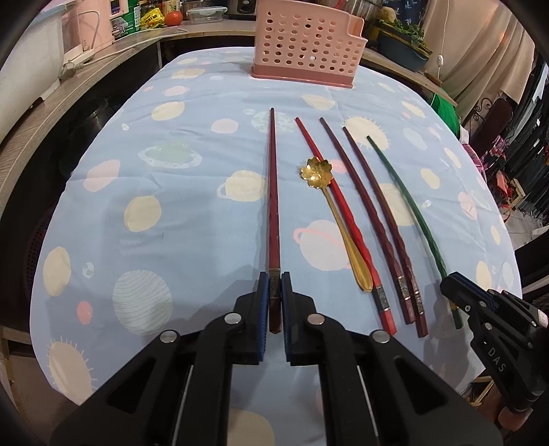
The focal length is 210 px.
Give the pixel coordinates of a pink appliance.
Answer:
(89, 27)

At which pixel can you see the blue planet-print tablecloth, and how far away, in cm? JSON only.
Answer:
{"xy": [154, 178], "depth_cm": 16.1}

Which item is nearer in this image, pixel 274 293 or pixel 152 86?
pixel 274 293

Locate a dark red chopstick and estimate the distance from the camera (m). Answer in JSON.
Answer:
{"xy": [273, 191], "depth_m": 0.163}

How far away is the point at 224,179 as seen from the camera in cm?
16.8

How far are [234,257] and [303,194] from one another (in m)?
0.08

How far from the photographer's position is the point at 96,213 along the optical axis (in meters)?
0.14

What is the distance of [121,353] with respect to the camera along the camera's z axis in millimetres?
92

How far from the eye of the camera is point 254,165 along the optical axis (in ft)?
0.59

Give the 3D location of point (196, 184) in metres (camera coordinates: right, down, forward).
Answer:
(-0.064, -0.032, 0.163)

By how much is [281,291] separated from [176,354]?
0.222 feet

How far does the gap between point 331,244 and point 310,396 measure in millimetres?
110

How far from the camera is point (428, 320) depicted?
0.13 meters

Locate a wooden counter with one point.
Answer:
[48,102]

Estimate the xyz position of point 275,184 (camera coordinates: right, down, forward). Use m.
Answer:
(0.000, -0.031, 0.167)

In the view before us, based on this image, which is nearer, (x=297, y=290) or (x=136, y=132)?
(x=297, y=290)

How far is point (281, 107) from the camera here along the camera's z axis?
234mm

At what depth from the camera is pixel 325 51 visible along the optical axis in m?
0.24

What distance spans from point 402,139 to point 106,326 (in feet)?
1.24

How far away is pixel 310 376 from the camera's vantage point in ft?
0.34

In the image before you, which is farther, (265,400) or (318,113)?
(318,113)

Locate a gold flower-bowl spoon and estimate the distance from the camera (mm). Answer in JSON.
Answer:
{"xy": [316, 172], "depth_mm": 175}

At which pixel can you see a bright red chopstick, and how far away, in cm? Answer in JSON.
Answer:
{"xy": [350, 222], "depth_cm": 16.1}
